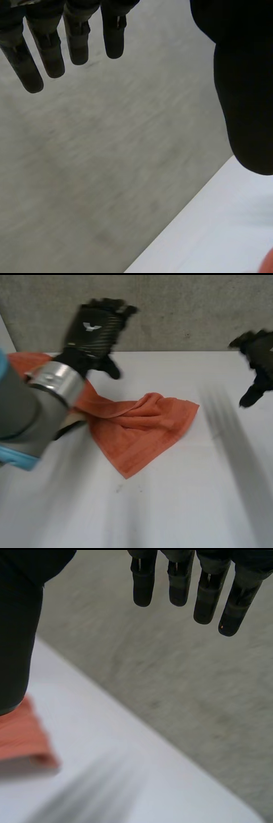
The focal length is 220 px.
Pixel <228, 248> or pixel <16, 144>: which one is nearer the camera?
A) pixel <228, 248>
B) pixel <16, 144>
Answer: A
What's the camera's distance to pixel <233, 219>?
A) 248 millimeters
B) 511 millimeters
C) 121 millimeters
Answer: B
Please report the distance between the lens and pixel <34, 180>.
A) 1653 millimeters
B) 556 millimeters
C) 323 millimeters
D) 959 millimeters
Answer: B
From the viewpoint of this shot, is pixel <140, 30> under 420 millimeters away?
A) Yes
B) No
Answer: B
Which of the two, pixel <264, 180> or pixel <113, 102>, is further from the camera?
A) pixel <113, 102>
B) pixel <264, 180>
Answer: A
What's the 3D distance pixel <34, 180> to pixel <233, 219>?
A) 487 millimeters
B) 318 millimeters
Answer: A
